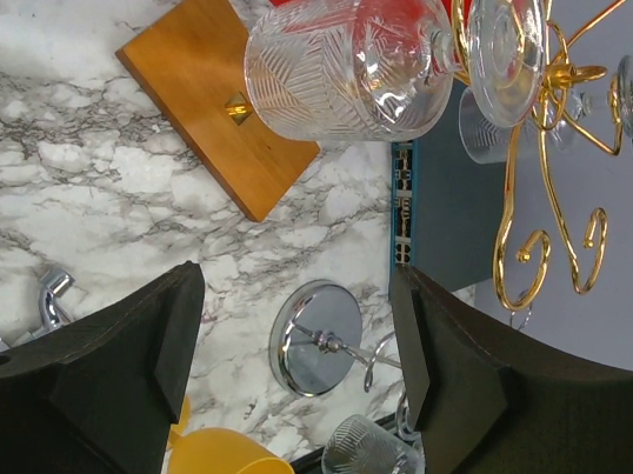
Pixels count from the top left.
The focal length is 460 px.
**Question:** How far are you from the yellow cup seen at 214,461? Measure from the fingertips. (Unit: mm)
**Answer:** 254

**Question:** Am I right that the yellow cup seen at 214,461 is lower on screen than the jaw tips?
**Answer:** yes

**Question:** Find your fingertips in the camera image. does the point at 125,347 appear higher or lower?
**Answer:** lower

